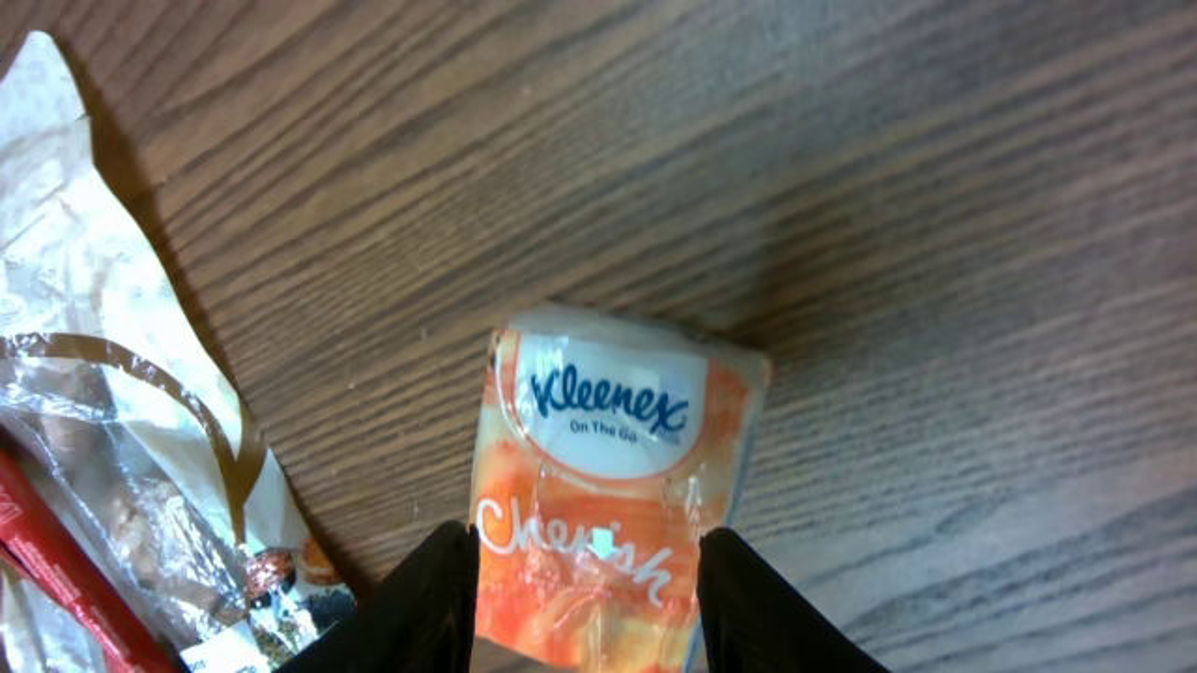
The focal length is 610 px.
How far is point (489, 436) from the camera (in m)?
0.118
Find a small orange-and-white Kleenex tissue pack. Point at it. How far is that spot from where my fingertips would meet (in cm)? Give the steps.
Where the fingertips would meet: pixel (591, 556), depth ~ 9.5 cm
Small orange-and-white Kleenex tissue pack: pixel (621, 400), depth ~ 10.9 cm
Forward = object depth - fingertip depth = 10.9 - 9.5 = 1.4 cm
Right of the fingertips ~ 0.5 cm
Down from the fingertips ~ -2.3 cm
Straight-line distance = sqrt(forward**2 + right**2 + down**2) = sqrt(1.4**2 + 0.5**2 + (-2.3)**2) = 2.7 cm
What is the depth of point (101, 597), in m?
0.162
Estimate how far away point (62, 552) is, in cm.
16.0
